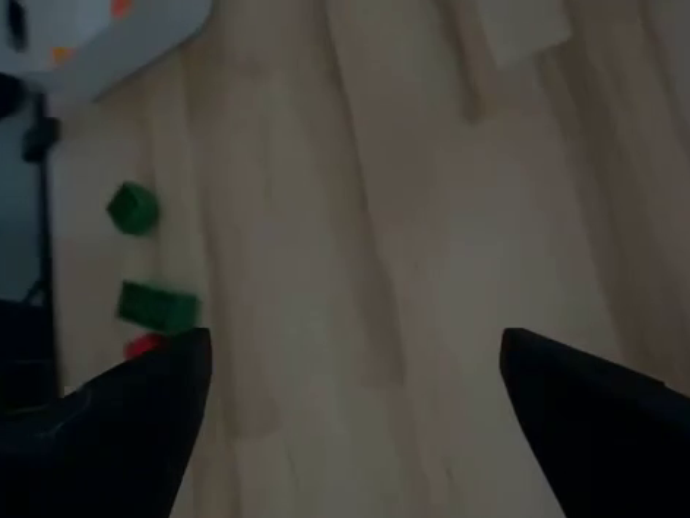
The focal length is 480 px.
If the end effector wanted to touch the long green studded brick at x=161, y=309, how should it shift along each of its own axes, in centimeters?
Move the gripper 12.5 centimeters to the left, 9.8 centimeters down and 22.2 centimeters forward.

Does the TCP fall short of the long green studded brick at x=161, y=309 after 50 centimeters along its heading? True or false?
false

